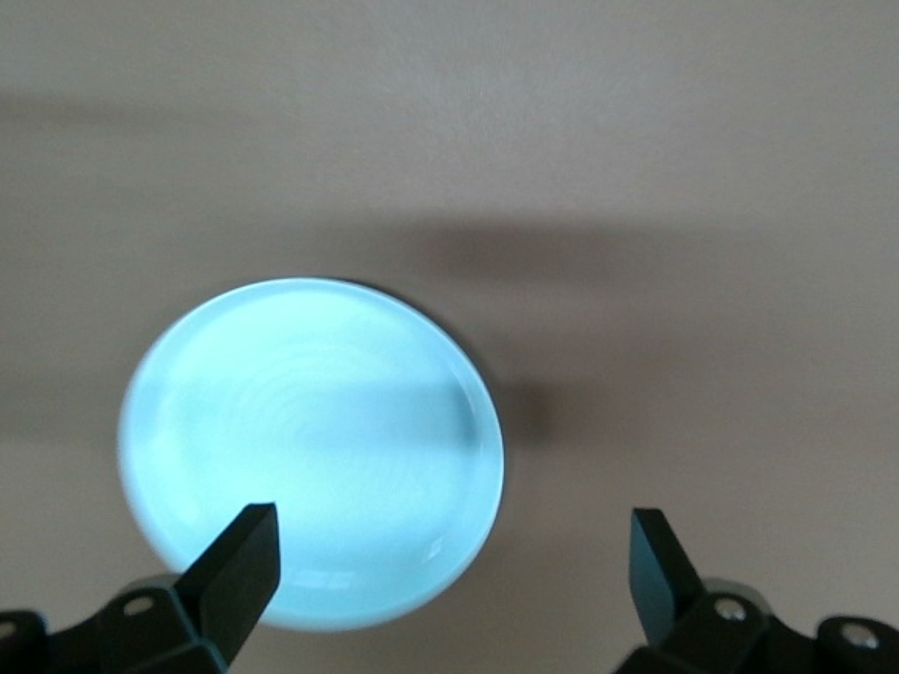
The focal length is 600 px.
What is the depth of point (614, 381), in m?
0.307
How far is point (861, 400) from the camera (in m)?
0.311
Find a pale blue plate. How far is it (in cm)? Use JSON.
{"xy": [312, 395], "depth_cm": 30.1}
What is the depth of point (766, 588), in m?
0.333
